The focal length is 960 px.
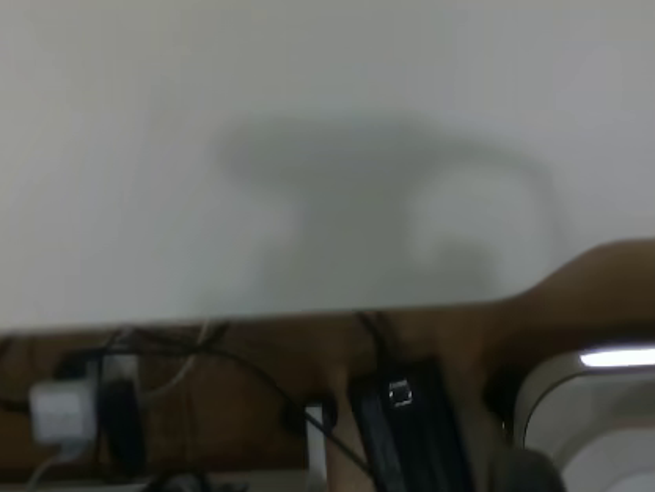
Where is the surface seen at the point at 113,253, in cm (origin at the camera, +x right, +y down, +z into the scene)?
(-9.8, 0.4, 44.6)

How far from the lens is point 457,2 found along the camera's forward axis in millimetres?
419

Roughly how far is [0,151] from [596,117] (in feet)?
0.87

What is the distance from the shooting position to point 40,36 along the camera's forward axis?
439mm

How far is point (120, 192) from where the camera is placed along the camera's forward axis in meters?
0.44

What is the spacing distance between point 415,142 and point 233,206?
8.7cm

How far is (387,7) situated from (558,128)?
9.1 cm

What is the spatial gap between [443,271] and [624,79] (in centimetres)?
11.3

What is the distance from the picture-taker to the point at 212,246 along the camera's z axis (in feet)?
1.45

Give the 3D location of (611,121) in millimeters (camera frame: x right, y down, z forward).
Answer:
(123, -54, 418)

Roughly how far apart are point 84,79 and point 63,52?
0.047ft

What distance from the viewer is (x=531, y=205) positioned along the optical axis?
425 mm

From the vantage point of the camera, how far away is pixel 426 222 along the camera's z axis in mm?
430

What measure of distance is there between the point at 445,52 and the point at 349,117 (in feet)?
0.16

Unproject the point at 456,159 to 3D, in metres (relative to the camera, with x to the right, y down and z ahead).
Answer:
(0.057, -0.038, 0.426)

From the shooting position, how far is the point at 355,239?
434 millimetres

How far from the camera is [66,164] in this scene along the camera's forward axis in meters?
0.44

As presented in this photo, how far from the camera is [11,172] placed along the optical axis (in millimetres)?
447
